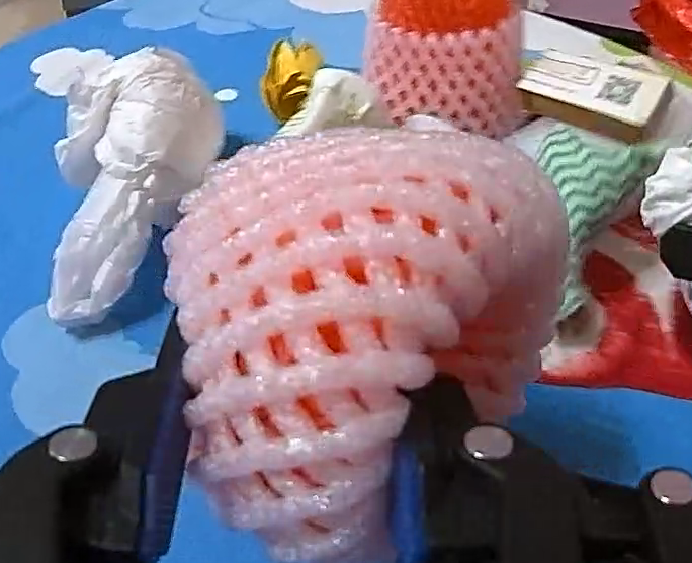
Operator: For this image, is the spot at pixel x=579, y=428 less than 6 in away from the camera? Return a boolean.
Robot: false
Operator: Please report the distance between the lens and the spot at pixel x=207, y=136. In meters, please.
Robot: 0.252 m
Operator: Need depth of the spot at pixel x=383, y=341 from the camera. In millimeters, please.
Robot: 91 mm
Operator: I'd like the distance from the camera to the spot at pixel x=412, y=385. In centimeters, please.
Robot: 9.0 cm
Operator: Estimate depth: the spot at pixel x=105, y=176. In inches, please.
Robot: 9.2 in
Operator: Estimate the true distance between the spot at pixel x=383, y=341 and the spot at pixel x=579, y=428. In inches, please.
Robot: 5.6 in
